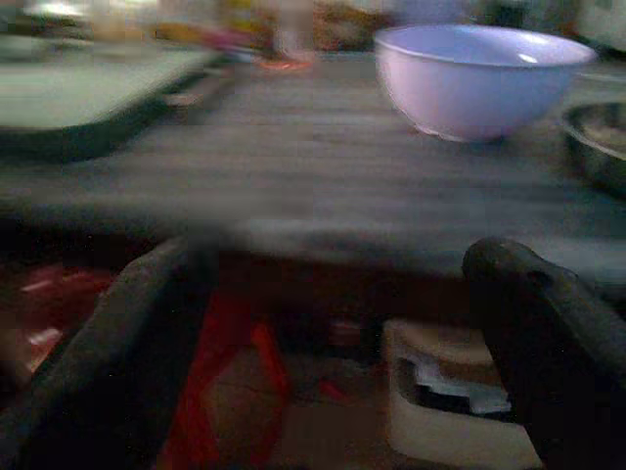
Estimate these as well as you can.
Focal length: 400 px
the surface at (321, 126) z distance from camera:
31.4 cm.
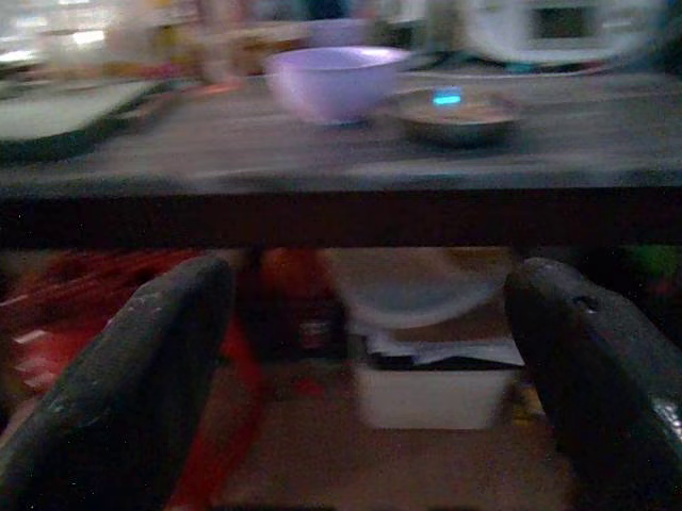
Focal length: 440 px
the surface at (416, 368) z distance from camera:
77.8 cm.
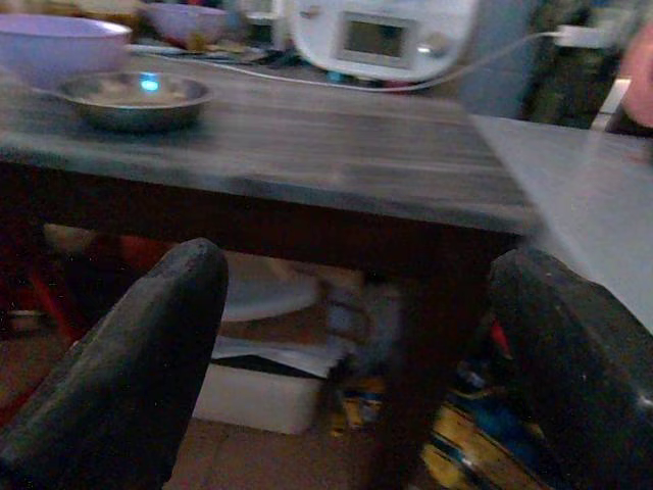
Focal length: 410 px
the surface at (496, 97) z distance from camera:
81.0 cm.
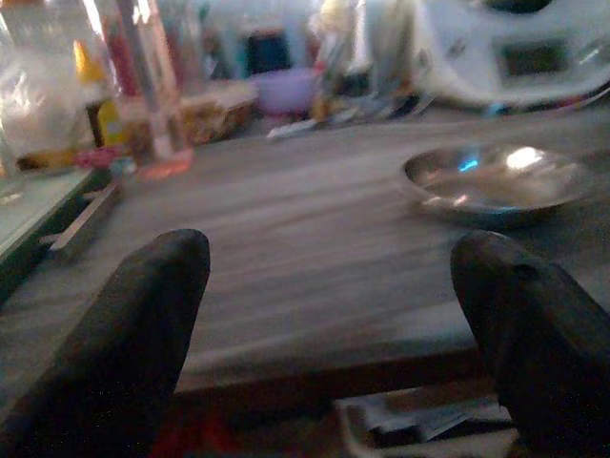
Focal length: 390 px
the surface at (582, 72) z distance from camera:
52.9 cm.
